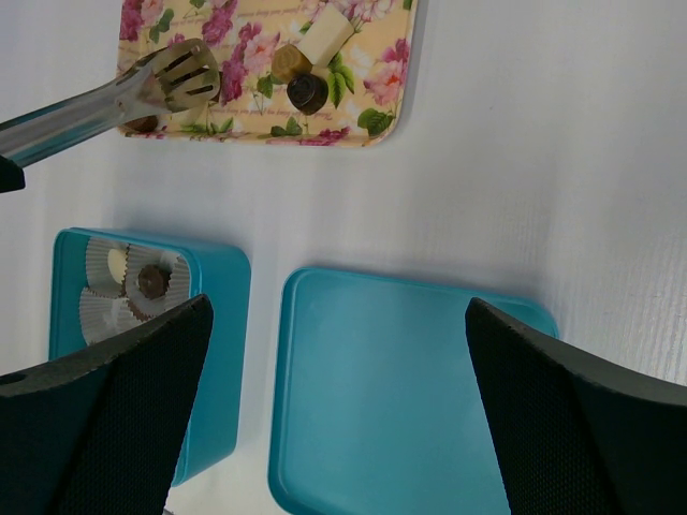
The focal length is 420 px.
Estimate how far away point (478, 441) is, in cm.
25.7
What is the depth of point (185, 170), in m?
0.375
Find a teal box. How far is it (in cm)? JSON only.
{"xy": [218, 267], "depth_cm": 31.2}
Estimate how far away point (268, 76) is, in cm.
32.2
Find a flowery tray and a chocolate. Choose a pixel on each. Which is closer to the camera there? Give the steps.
Flowery tray: pixel (244, 31), depth ≈ 33.2 cm
Chocolate: pixel (308, 90), depth ≈ 28.9 cm
Depths: 28.9 < 33.2
Closer to the camera: chocolate
